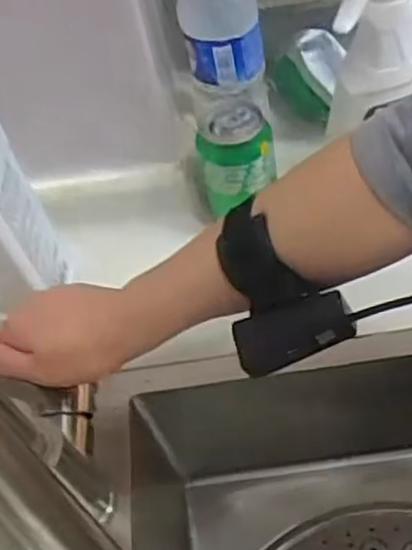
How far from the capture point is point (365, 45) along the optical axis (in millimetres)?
494

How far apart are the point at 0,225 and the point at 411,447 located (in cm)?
46.2

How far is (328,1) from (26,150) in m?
0.32

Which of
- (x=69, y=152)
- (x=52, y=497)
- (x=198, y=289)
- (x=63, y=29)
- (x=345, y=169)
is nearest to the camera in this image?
(x=52, y=497)

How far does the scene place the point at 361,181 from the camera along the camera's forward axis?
36.4cm

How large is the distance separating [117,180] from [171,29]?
0.14 meters

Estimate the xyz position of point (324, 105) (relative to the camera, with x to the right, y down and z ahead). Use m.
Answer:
(0.118, -0.164, 0.683)

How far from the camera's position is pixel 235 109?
58.6 centimetres

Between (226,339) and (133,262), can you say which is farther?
(133,262)

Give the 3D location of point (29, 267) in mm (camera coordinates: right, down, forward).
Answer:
(-123, -3, 505)

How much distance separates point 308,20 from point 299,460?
0.44 meters

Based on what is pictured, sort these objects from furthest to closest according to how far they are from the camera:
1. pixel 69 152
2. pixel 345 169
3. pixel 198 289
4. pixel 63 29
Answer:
pixel 69 152 > pixel 63 29 > pixel 198 289 > pixel 345 169

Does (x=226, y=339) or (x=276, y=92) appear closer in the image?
(x=226, y=339)

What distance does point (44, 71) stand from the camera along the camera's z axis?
66.4 cm

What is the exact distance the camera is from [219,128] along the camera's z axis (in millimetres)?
575

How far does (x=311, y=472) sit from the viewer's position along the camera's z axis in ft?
2.27

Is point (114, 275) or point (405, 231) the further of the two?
point (114, 275)

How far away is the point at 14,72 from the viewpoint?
0.65 meters

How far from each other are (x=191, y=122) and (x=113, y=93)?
0.07 m

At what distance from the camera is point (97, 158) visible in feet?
2.33

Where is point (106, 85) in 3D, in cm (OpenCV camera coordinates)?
(-8.7, -16.9, 66.1)

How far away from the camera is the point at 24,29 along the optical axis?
2.109 ft

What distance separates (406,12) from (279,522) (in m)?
0.48
